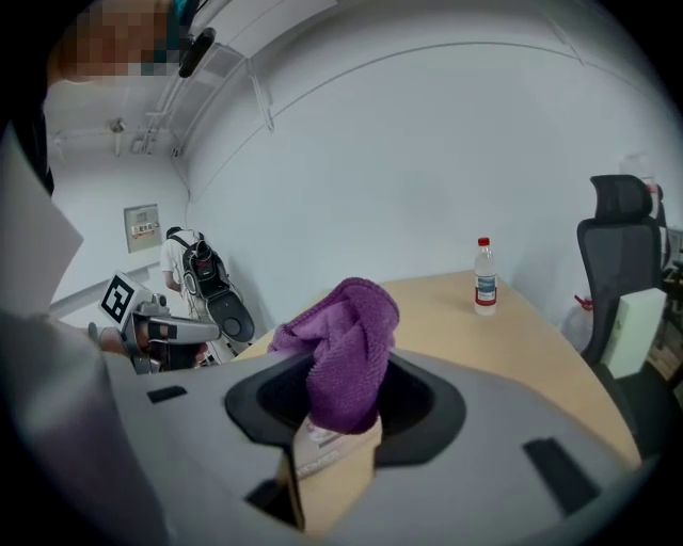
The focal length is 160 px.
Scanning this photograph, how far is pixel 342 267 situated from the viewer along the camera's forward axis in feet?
3.499

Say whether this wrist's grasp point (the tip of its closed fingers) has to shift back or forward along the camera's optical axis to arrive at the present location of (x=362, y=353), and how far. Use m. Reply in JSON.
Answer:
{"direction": "back", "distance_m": 0.036}

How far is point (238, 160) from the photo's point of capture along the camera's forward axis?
1160 millimetres

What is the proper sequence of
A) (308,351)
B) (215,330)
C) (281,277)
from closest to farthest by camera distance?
(308,351) → (215,330) → (281,277)

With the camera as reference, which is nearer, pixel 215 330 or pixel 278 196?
pixel 215 330

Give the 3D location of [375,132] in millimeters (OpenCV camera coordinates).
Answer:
(161, -762, 743)

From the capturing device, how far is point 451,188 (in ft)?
2.278

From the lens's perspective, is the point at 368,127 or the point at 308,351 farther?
the point at 368,127

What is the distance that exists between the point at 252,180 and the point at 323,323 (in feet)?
5.053

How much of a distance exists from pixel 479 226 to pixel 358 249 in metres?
0.701

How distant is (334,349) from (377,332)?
0.073 ft

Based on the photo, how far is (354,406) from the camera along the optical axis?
6.5 cm

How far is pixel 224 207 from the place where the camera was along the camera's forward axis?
139.3 cm

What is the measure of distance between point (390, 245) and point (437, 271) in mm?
306

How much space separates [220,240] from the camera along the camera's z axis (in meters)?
1.573

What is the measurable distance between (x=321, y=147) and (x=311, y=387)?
3.814 feet

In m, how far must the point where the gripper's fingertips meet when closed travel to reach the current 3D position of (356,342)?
0.040

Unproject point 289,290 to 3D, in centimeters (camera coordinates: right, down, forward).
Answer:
(-47.9, 19.2, 131.2)

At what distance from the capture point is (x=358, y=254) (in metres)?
0.998

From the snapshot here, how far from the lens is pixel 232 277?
5.451 feet

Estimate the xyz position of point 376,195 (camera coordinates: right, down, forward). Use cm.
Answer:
(16.8, -40.8, 85.5)

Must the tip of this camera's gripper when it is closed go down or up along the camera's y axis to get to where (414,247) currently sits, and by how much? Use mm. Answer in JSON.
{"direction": "up", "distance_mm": 165}

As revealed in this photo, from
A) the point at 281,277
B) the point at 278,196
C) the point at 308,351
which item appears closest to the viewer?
the point at 308,351

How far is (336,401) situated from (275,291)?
1.477 meters

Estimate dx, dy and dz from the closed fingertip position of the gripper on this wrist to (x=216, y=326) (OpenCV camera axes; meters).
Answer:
(-0.187, 0.035, 0.087)

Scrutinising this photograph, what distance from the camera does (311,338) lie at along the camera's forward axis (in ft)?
0.289

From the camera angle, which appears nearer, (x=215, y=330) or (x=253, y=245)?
(x=215, y=330)
